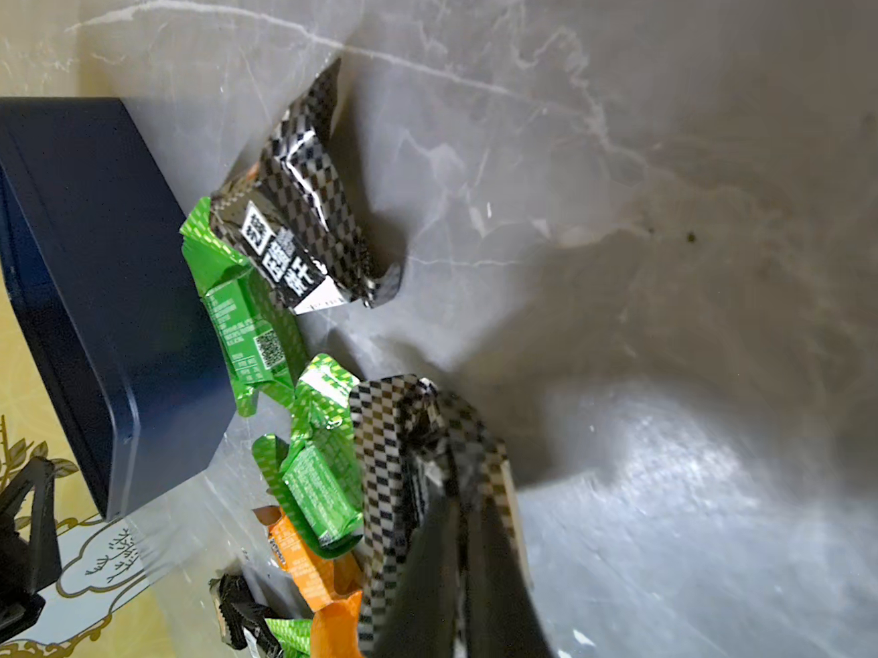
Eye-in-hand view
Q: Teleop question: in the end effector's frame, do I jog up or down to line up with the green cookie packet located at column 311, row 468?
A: down
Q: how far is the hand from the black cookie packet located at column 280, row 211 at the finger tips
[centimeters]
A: 8.6 cm
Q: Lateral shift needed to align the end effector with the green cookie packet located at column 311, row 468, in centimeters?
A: 5.6 cm to the left
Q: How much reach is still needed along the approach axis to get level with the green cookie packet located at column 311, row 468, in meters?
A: 0.065 m
